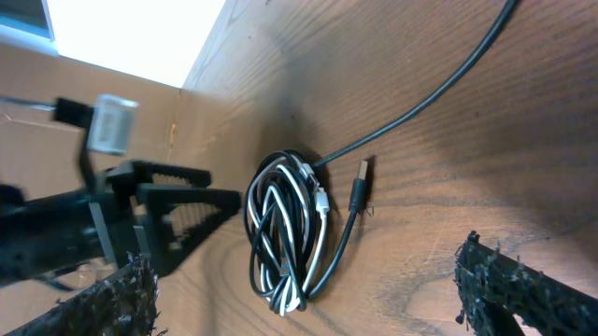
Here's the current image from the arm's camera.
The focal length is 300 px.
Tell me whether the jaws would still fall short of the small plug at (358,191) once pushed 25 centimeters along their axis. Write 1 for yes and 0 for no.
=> 0
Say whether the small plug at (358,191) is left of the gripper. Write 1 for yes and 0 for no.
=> 0
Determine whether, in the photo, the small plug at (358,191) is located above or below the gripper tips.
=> above
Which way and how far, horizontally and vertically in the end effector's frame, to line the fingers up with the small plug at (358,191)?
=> 4.0 centimeters to the right; 2.6 centimeters down
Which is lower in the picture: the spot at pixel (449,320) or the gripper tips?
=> the spot at pixel (449,320)
